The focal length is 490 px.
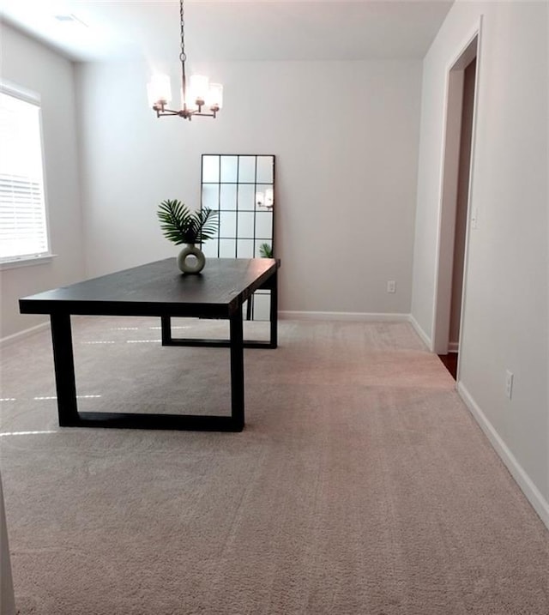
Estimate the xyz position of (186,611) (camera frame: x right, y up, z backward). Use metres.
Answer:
(-0.24, -0.82, -1.32)

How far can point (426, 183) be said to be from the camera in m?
4.50

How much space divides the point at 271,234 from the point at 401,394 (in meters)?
2.62

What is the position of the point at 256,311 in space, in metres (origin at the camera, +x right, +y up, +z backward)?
(-0.19, -0.04, -5.14)

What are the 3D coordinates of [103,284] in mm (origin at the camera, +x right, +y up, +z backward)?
(-942, 127, -2695)

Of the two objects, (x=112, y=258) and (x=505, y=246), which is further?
(x=112, y=258)

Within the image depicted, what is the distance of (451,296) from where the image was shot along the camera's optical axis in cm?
403

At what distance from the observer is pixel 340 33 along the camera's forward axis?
4.11 m

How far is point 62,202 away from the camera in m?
4.94

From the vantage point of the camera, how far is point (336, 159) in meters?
4.98

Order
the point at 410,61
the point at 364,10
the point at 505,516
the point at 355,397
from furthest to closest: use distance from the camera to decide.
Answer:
1. the point at 410,61
2. the point at 364,10
3. the point at 355,397
4. the point at 505,516

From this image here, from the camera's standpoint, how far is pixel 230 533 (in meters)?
1.64

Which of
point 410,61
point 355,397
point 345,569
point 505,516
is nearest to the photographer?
point 345,569

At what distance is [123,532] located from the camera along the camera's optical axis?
165 cm

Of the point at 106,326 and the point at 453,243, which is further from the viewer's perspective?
the point at 106,326

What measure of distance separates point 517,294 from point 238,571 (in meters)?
1.55

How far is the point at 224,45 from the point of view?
173 inches

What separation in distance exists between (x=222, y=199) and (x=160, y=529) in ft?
12.9

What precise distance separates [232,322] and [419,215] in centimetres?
311

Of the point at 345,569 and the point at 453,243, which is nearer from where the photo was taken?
the point at 345,569

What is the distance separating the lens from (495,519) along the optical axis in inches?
68.1

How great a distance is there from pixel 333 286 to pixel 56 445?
11.3ft

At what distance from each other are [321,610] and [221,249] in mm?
4163
